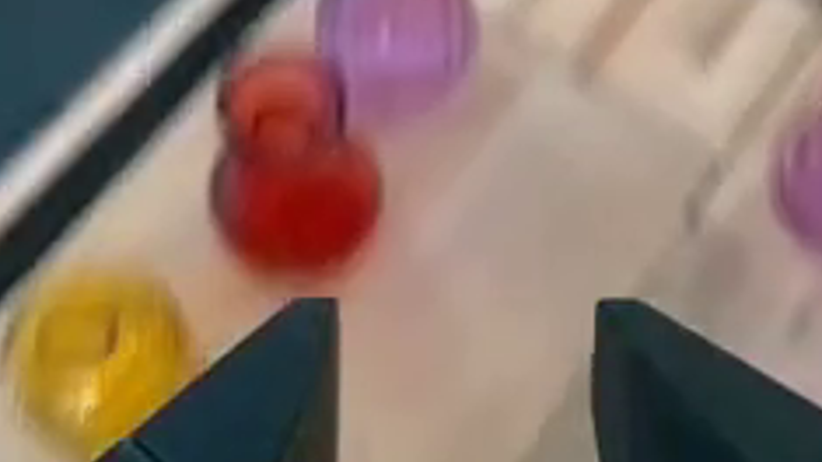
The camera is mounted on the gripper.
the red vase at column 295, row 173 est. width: 5.9 centimetres
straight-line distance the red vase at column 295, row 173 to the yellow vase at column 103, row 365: 9.4 centimetres
